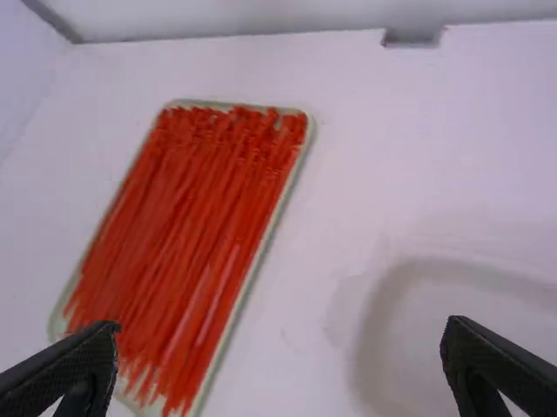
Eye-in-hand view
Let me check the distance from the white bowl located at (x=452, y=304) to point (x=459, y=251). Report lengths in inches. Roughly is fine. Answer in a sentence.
distance from the white bowl located at (x=452, y=304) to point (x=459, y=251) is roughly 2 inches
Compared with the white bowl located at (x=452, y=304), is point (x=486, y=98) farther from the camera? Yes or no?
yes
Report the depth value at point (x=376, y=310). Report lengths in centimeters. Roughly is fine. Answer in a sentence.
Looking through the camera, point (x=376, y=310) is about 30 centimeters away.
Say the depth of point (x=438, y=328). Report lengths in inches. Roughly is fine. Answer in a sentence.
Looking through the camera, point (x=438, y=328) is about 11 inches away.
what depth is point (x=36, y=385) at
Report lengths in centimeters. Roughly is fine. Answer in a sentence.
The camera sees point (x=36, y=385) at a depth of 7 centimeters.
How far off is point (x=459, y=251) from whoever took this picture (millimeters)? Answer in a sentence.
Point (x=459, y=251) lies at roughly 288 millimeters from the camera.
